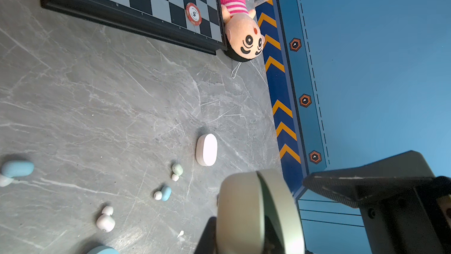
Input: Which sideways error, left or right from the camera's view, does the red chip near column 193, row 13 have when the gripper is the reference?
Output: left
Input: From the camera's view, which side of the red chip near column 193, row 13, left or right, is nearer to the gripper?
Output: right
